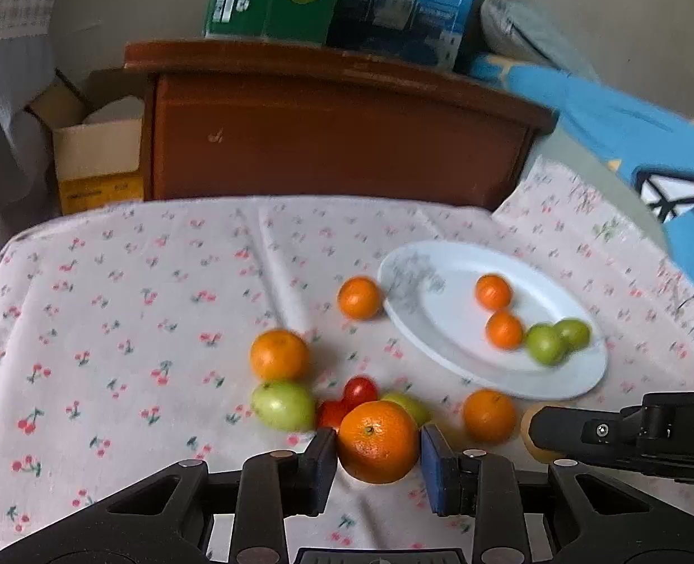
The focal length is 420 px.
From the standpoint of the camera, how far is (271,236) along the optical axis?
0.369 metres

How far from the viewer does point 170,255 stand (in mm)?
321

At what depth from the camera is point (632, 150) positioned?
0.356 metres

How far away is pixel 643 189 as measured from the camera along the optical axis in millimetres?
344

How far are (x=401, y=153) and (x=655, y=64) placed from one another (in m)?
1.000

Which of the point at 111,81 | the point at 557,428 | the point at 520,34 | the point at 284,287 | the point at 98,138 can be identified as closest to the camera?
the point at 557,428

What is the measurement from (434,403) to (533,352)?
93mm

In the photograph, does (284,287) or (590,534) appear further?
(284,287)

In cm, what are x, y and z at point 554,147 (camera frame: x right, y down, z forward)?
(25.6, -17.9, 46.5)

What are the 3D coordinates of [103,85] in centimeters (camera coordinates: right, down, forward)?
(-44.9, -37.2, 61.3)

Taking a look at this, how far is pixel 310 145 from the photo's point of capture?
0.413m

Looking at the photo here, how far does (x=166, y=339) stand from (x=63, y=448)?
98 mm

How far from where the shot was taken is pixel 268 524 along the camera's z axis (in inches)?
2.64

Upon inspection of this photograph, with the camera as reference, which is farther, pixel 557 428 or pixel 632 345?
pixel 632 345

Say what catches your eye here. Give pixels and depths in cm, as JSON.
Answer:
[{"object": "cardboard box", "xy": [94, 161], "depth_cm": 44.5}, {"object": "brown wooden cabinet", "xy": [324, 133], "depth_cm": 40.8}, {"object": "cherry-print cloth", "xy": [118, 341], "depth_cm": 23.4}, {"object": "white oval plate", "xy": [437, 324], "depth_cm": 29.9}, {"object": "blue cushion", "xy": [662, 161], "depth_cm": 32.2}]

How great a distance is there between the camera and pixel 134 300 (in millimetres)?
269

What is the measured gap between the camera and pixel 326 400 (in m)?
0.228

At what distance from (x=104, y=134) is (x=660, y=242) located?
631 mm
